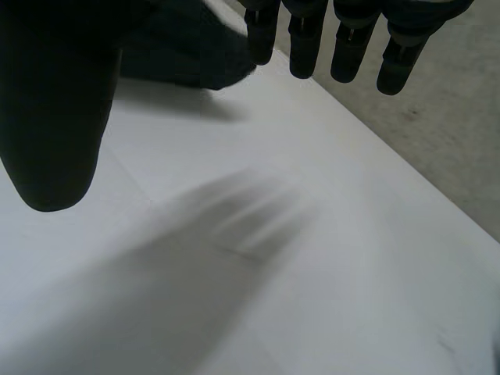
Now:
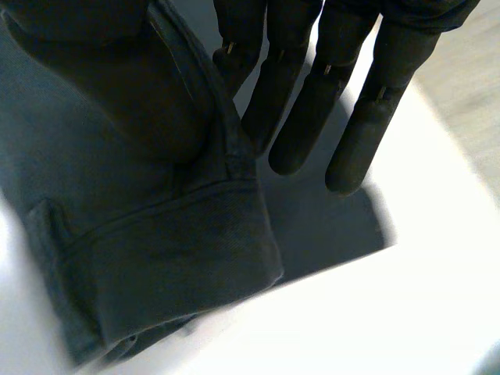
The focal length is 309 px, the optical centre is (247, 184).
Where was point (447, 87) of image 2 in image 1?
[378, 111]
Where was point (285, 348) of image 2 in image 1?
out of view
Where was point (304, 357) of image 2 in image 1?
out of view
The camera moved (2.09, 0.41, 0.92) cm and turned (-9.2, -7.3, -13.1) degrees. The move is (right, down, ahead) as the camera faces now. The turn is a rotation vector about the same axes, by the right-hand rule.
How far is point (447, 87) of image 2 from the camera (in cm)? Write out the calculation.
In image 1: (378, 111)
Lens distortion: small
With the camera's turn undone = (378, 111) rotated by (9.2, 7.3, 13.1) degrees = (456, 90)
Disparity in x = 456 - 447 = 9 px, too small to triangulate
Estimated depth ≈ 55.1 cm
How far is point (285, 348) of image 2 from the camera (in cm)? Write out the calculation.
In image 1: out of view, so can't triangulate
Estimated depth ≈ 31.9 cm
